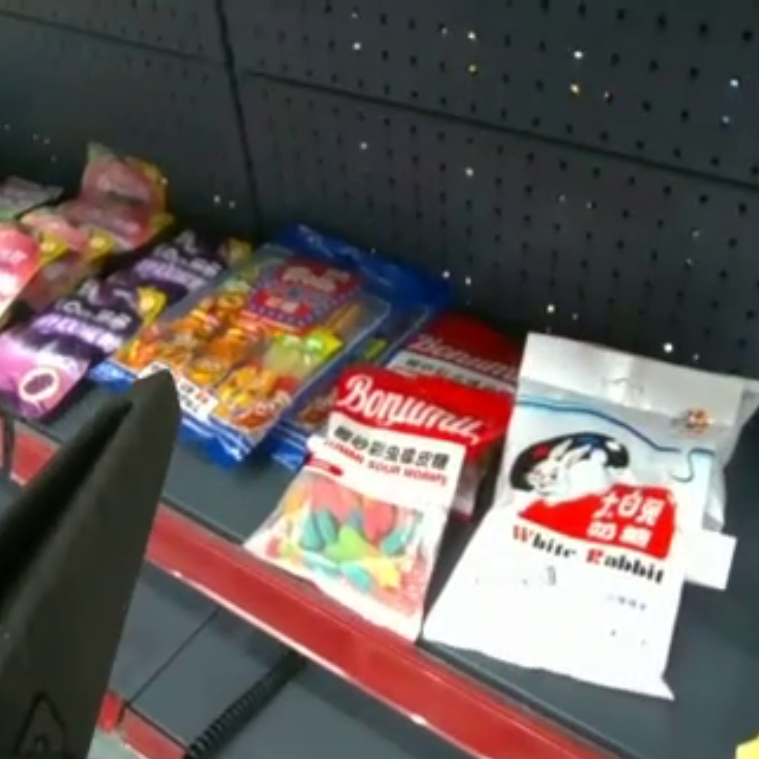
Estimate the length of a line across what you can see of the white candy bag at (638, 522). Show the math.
Physical size ≈ 14.0 cm
Edges: (496, 487), (732, 546)
Size in the image = √((732 − 496)² + (546 − 487)²) = 243 px
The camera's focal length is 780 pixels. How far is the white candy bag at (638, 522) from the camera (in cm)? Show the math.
Distance = focal length × physical size ÷ size in the image = 780 × 14.0 ÷ 243 = 44.9 cm
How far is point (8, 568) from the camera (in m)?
0.09
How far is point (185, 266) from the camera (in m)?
0.70
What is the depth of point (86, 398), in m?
0.59
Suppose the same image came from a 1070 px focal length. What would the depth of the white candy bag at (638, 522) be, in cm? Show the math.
Distance = focal length × physical size ÷ size in the image = 1070 × 14.0 ÷ 243 = 61.6 cm
